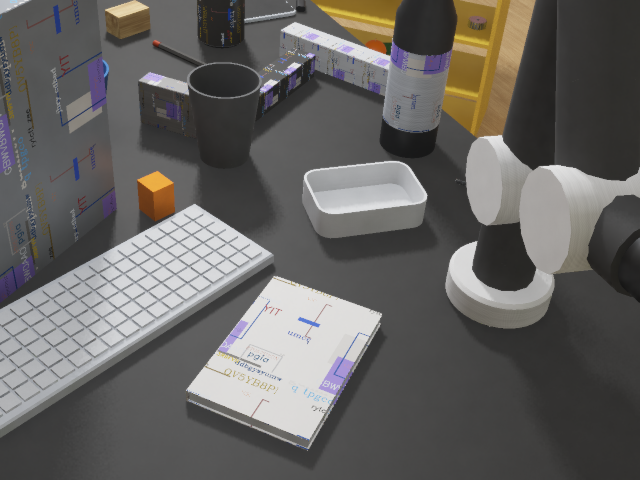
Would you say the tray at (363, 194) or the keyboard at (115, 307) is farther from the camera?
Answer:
The tray.
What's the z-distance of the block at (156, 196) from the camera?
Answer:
Approx. 100.0 centimetres.
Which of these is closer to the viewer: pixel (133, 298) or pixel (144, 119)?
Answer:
Pixel (133, 298).
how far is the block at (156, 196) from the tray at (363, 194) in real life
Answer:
Approx. 25.6 centimetres.
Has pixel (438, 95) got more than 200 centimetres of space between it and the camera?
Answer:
No.
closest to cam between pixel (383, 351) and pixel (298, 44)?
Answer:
Pixel (383, 351).
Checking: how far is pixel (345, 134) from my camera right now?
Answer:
Approx. 119.7 centimetres.
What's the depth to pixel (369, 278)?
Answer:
Approx. 96.7 centimetres.
